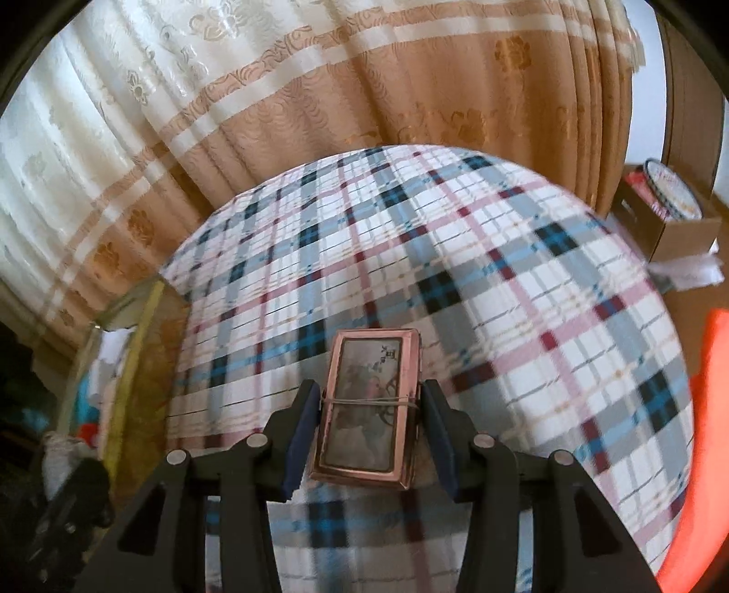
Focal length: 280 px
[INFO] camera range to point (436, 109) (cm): 39
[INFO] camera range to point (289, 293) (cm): 20
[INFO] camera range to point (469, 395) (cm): 12
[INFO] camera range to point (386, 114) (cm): 34
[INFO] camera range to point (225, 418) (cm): 16
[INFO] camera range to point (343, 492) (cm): 11
